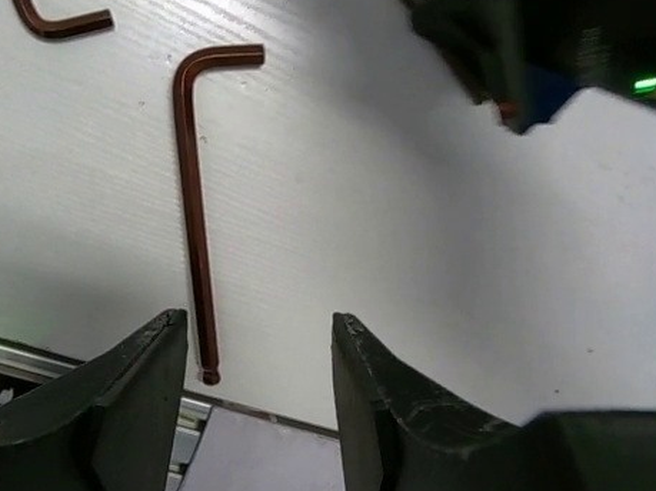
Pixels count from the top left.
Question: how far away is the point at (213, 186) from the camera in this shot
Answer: 289 mm.

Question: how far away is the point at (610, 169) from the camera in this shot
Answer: 355 mm.

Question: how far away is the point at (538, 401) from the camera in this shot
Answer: 381 mm.

